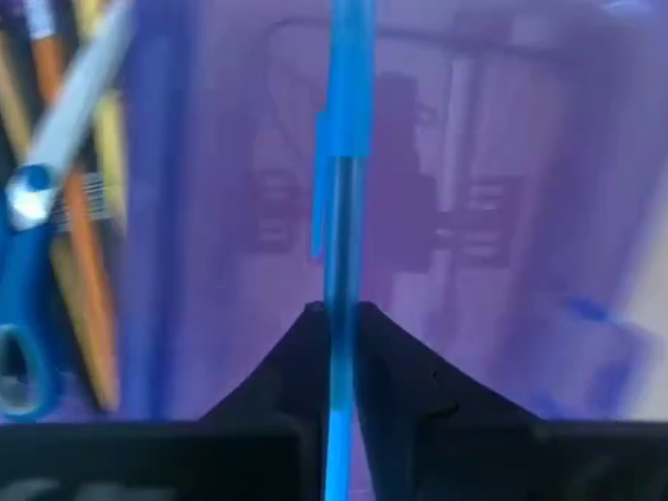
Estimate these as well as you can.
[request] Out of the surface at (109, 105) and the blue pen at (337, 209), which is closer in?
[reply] The blue pen at (337, 209).
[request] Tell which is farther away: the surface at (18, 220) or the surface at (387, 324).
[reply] The surface at (18, 220).
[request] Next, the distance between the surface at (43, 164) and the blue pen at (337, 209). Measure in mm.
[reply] Around 129 mm.
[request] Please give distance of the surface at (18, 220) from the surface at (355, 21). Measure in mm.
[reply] Around 151 mm.
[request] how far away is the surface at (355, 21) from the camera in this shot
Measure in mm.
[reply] Around 89 mm.
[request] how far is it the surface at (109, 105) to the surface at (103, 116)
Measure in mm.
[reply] Around 5 mm.
